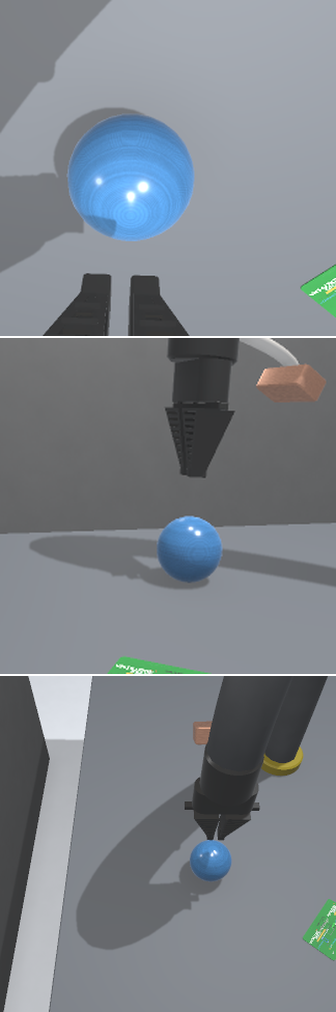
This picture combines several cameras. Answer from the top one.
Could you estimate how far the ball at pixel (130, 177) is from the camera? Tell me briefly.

It's roughly 5.9 in from the lens.

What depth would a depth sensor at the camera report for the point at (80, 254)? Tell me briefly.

9.8 in.

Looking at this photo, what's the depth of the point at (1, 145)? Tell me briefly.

The point at (1, 145) sits about 7.9 in away.

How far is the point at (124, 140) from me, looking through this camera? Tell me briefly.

6.0 in.

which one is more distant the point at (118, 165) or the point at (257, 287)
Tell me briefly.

the point at (257, 287)

